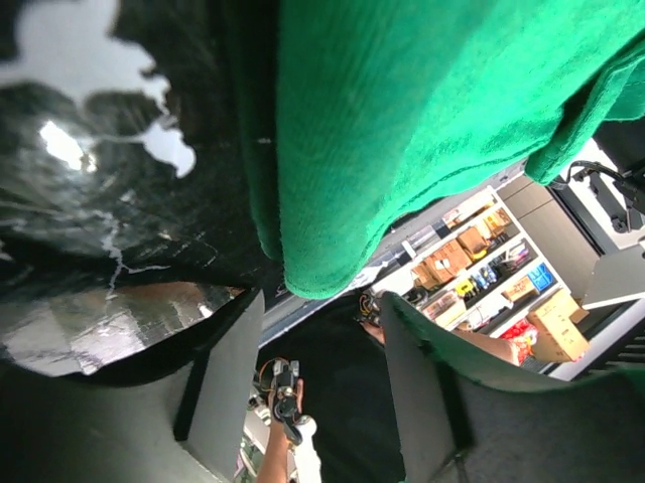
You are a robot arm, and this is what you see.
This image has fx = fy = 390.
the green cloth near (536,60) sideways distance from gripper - right by 4.7 cm
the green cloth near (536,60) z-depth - 8.3 cm
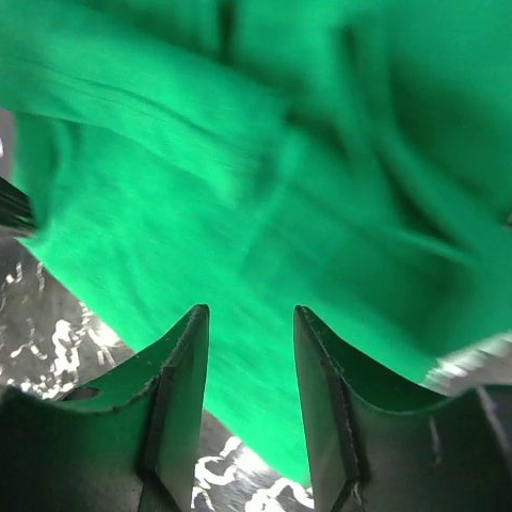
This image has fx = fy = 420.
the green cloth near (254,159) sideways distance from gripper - right by 0.2 cm
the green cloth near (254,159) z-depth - 15.7 cm
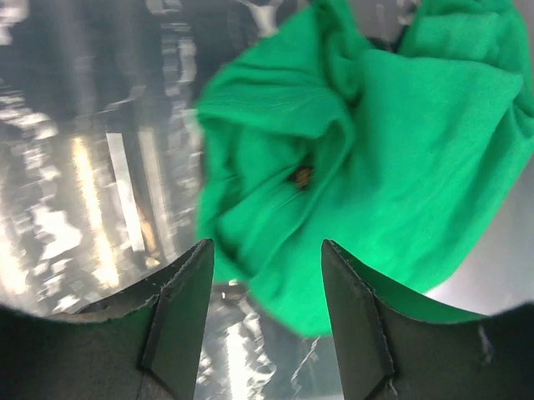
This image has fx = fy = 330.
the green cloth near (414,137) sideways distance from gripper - right by 7.3 cm
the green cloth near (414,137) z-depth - 16.1 cm
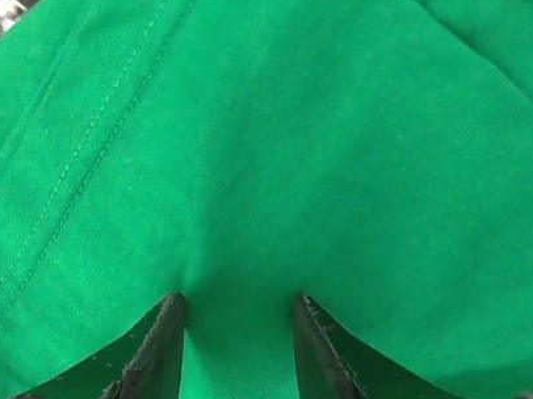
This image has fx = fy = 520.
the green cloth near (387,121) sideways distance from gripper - right by 4.2 cm
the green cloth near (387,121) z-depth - 14.0 cm
